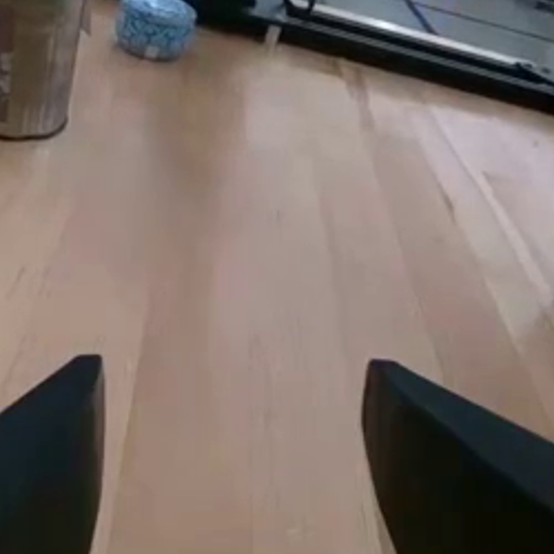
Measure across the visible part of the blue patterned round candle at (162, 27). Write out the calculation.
Actual size ≈ 5.9 cm
Edge pixels: (119, 19), (193, 34)
Size in pixels = √((193 - 119)² + (34 - 19)²) = 76 px
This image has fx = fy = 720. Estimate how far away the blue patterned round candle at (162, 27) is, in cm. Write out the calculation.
Depth = focal length × actual size / size in pixels = 720 × 5.9 / 76 = 55.9 cm
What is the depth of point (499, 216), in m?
0.491
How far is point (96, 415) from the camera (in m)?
0.095
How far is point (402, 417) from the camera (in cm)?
9.1
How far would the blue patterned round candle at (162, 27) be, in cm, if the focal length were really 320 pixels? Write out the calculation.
Depth = focal length × actual size / size in pixels = 320 × 5.9 / 76 = 24.8 cm
